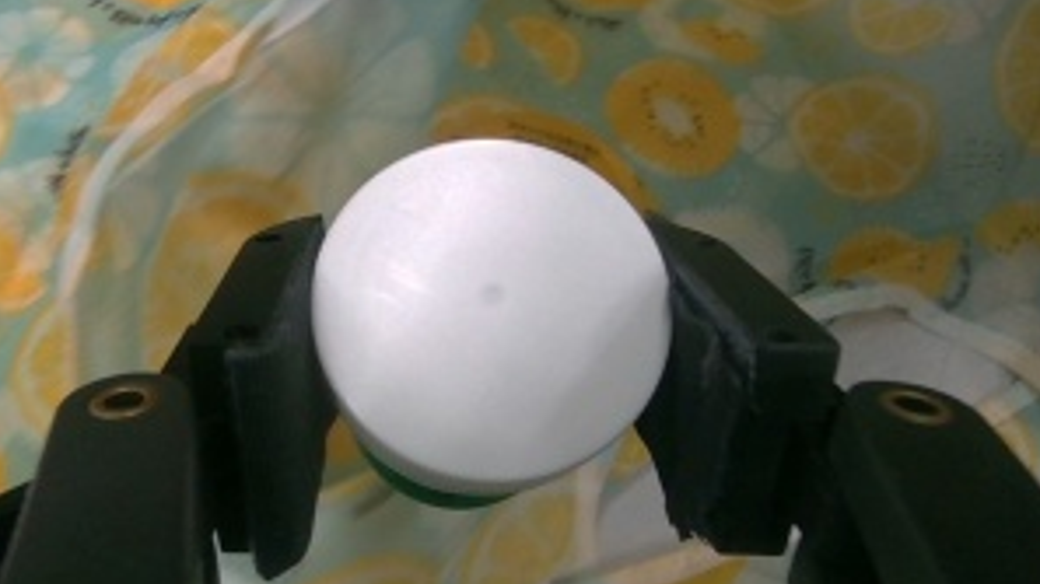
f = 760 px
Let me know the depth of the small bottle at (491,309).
7.7 centimetres
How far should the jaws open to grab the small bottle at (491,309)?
3.8 centimetres
